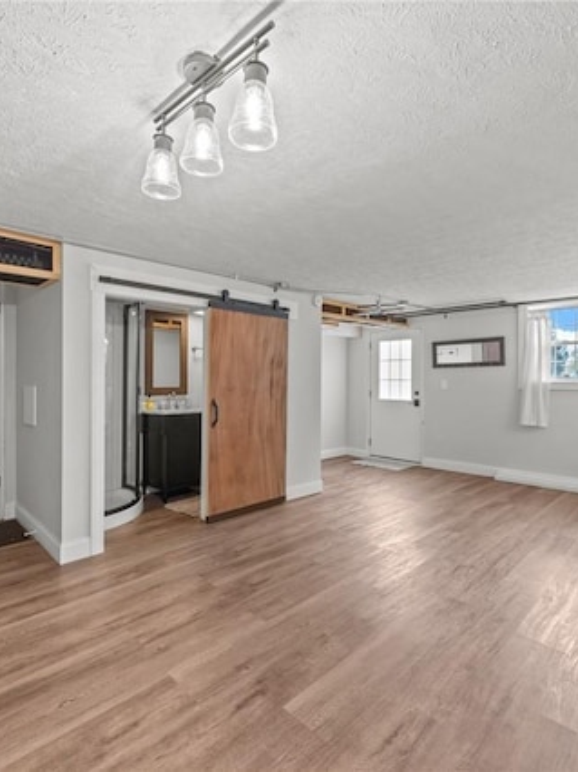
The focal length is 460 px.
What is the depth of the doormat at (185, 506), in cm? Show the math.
Endpoints: (164, 506), (201, 506)
True span ≈ 37.0 cm
Span in the image = 201 − 164 = 37 px
Distance from the camera = focal length × true span / span in the image = 460 × 37.0 / 37 = 460.0 cm
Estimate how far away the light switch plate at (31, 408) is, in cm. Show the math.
Endpoints: (30, 384), (30, 427)
True span ≈ 34.7 cm
Span in the image = 427 − 384 = 43 px
Distance from the camera = focal length × true span / span in the image = 460 × 34.7 / 43 = 371.2 cm
